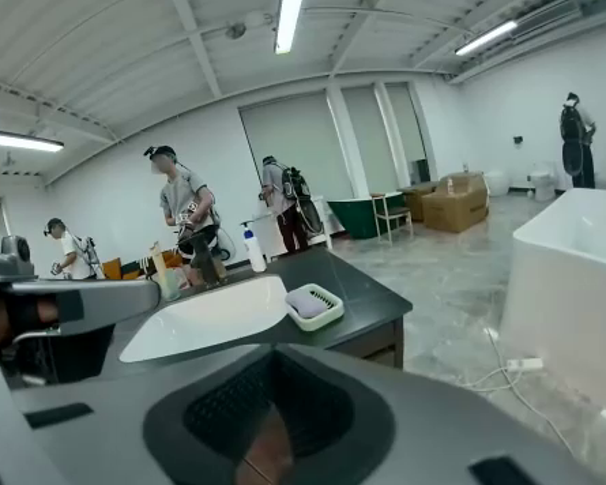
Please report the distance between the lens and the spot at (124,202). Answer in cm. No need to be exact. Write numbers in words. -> Two hundred fifty-four centimetres
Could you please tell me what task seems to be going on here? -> Possibly cleaning or tidying bathroom fixtures
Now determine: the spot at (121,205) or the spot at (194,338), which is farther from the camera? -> The spot at (121,205)
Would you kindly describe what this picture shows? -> A wide-angle view of a bright white room where several people wearing head-mounted gear stand among bathroom fixtures, with a white sink on a dark countertop, bottles and a small tray in front, and cardboard boxes in the background.
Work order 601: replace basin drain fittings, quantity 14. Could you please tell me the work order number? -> 601
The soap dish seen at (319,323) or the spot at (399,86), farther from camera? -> The spot at (399,86)
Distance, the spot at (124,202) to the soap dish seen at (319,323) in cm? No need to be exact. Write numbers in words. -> Three hundred seventy centimetres
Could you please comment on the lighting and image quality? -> The room is brightly lit by ceiling tube lights, but the image is somewhat soft and has strong wide-angle distortion.
